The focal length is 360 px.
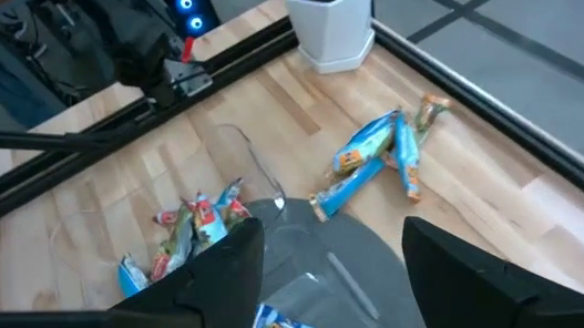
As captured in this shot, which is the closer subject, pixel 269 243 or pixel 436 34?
pixel 269 243

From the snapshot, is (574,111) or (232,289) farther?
(574,111)

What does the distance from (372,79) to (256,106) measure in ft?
0.654

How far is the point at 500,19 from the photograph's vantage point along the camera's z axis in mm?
1810

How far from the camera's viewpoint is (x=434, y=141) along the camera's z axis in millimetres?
497

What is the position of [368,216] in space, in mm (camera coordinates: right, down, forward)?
(98, 67, 457)

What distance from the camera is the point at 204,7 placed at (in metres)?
1.895

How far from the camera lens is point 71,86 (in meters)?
1.702

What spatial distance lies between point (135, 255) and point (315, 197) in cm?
26.3

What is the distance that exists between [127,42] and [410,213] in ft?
1.492

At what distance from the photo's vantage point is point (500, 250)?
1.292ft

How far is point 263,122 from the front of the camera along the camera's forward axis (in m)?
0.596

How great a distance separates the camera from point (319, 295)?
16.26 inches

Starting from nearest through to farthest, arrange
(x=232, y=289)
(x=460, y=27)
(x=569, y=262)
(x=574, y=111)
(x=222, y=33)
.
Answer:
1. (x=232, y=289)
2. (x=569, y=262)
3. (x=222, y=33)
4. (x=574, y=111)
5. (x=460, y=27)

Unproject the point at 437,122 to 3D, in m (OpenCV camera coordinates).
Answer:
(0.210, -0.060, 0.515)

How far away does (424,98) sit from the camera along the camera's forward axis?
51.7cm

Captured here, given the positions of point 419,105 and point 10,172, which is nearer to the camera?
point 419,105

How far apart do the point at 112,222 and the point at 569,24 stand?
2.105 m

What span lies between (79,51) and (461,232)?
2728 millimetres

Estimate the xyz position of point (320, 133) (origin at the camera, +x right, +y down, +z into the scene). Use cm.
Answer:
(4.4, -4.6, 55.4)

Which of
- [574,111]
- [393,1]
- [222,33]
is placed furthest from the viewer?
[393,1]

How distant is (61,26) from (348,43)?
2.520 meters

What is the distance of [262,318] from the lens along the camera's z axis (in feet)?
1.230
